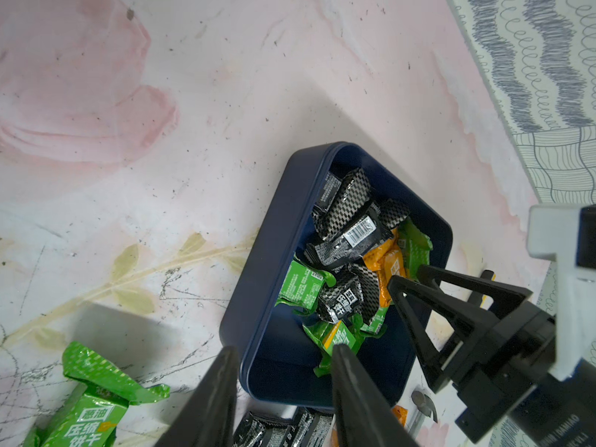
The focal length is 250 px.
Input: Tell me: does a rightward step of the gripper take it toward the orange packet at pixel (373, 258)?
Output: Yes
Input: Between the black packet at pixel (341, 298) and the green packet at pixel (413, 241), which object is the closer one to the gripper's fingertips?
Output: The black packet
